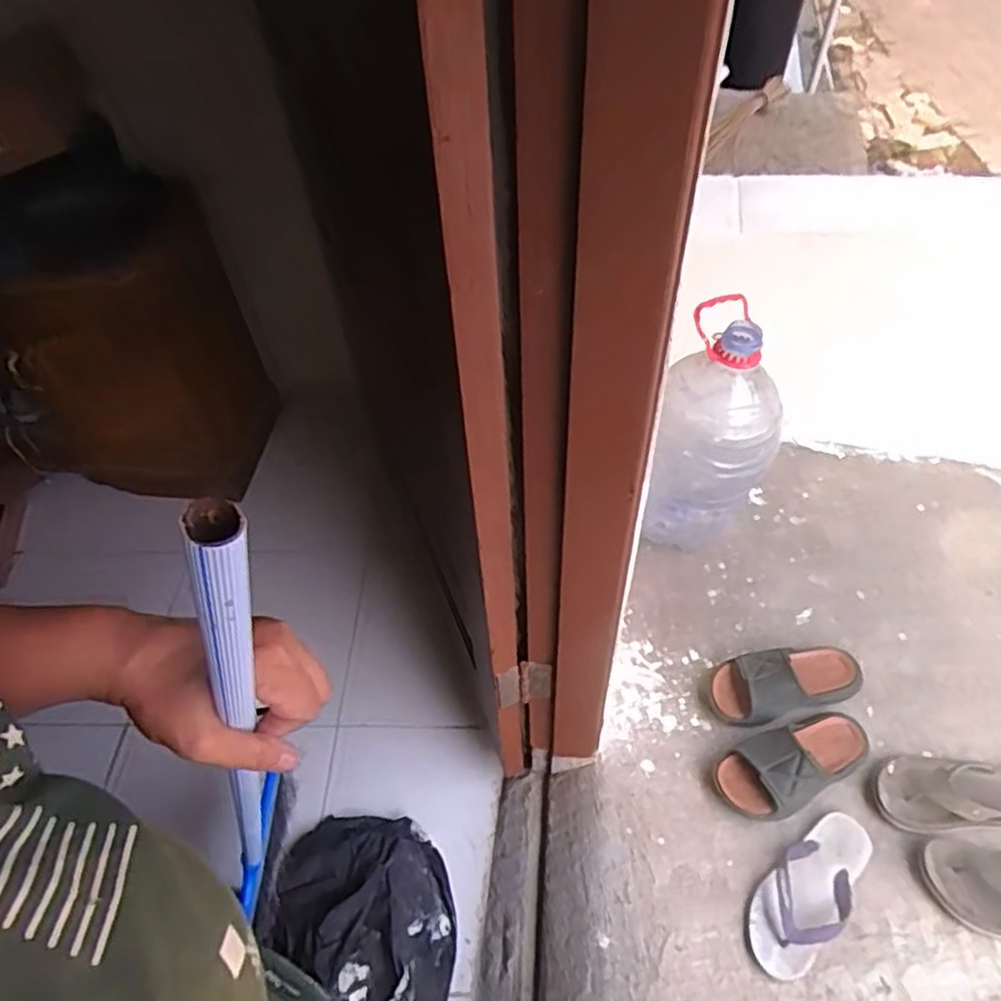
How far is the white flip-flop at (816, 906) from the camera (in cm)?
97.7
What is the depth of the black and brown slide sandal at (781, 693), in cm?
115.7
